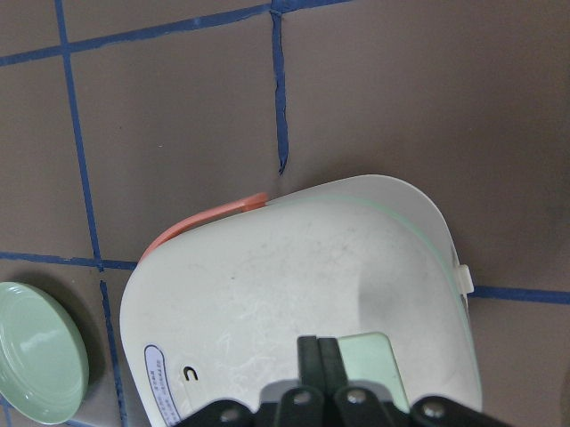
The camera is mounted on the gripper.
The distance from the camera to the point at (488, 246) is 32.1 centimeters.
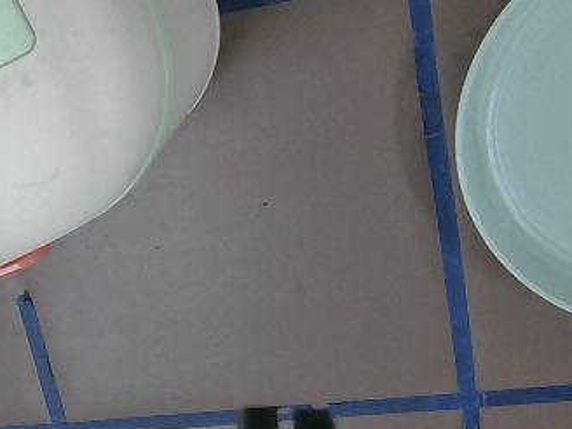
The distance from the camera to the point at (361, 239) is 43.9 centimeters.
